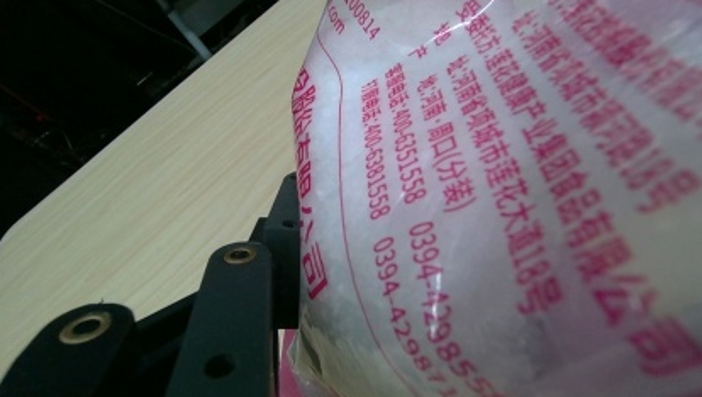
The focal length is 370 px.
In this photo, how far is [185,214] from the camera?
292 millimetres

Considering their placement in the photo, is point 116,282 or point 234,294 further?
point 116,282

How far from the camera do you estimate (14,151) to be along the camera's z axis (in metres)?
1.107

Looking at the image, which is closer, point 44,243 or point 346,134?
point 346,134

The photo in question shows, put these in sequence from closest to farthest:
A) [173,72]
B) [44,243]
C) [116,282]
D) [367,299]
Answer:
[367,299], [116,282], [44,243], [173,72]

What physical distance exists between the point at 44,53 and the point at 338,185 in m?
1.709

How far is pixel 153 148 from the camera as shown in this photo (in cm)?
37.1

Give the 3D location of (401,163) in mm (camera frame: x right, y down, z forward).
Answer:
(8, -6, 62)

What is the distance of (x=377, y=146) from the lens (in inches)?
2.60

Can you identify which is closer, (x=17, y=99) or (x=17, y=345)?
(x=17, y=345)

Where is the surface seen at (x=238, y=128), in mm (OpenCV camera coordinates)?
(-101, -63, 328)

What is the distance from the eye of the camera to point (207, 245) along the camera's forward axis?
0.263 metres

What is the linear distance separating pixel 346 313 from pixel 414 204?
21mm

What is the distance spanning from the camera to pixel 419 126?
0.063 meters

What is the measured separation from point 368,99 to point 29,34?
168.4cm

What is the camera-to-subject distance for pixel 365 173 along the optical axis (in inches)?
2.55

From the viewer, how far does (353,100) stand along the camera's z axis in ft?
0.239

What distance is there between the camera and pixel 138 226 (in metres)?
0.309

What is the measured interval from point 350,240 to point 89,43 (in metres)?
1.541

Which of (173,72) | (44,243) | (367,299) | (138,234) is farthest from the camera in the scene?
(173,72)

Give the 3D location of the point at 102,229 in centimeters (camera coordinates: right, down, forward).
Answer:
(-22.3, 2.8, 32.8)

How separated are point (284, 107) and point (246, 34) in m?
0.172

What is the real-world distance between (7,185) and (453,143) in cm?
147.9
